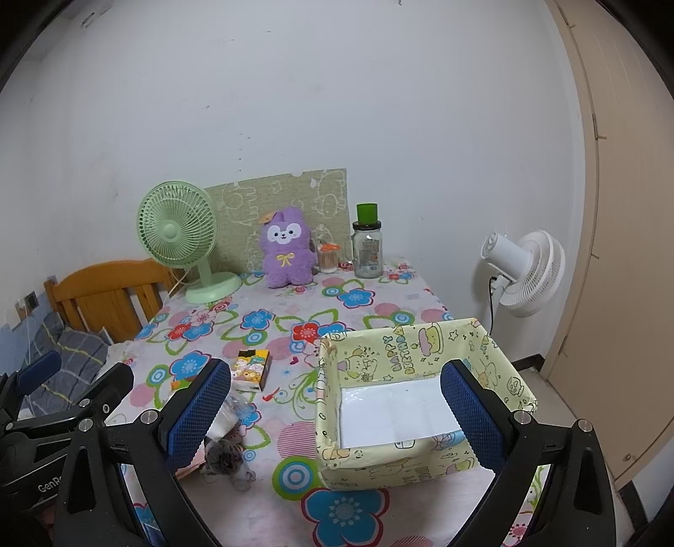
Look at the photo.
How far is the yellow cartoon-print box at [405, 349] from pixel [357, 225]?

0.393 m

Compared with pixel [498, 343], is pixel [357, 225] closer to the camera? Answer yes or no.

yes

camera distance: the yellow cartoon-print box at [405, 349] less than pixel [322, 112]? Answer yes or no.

yes

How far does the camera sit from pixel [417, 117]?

0.614 m

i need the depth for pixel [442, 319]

0.469 m

